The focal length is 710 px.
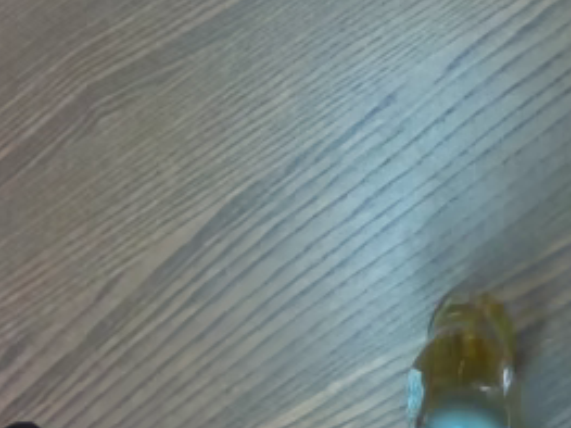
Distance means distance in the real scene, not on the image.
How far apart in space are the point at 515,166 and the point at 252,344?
0.18 meters

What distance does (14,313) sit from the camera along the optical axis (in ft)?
1.49

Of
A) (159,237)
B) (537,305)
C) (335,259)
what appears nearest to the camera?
(537,305)

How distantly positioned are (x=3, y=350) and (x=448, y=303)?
0.27 m

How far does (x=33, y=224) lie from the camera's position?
450mm

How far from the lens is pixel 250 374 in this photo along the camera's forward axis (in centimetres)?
41.6

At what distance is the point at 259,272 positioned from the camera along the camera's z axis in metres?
0.41

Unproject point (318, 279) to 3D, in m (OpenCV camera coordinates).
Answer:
(0.020, 0.037, 0.403)

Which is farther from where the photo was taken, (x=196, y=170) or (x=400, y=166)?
(x=196, y=170)

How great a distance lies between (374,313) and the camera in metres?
0.40

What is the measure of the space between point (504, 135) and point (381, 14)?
0.10 meters

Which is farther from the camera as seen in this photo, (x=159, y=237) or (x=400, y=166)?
(x=159, y=237)

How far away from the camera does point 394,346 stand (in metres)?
0.39

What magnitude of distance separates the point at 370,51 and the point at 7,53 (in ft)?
0.71

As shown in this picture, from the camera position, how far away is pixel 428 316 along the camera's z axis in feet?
1.27

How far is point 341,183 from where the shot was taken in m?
0.40

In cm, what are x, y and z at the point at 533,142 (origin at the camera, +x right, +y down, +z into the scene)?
(13.5, -3.9, 36.7)

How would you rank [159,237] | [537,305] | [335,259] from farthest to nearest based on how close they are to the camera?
[159,237]
[335,259]
[537,305]

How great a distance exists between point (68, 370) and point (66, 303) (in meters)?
0.04

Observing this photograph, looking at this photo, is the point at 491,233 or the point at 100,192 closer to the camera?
the point at 491,233

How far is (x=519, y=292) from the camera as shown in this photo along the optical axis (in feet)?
1.22

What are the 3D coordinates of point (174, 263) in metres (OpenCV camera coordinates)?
(-0.060, 0.029, 0.426)

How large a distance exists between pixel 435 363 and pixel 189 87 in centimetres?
22.7
